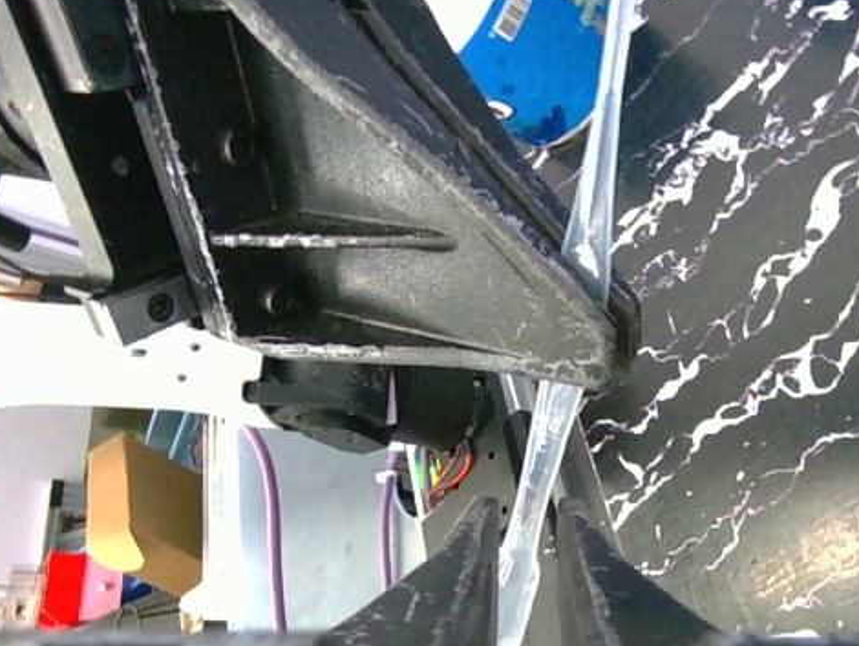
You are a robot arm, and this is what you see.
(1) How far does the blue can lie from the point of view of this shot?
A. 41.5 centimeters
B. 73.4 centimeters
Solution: A
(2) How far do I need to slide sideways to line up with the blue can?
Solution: Left 0.3 centimeters.
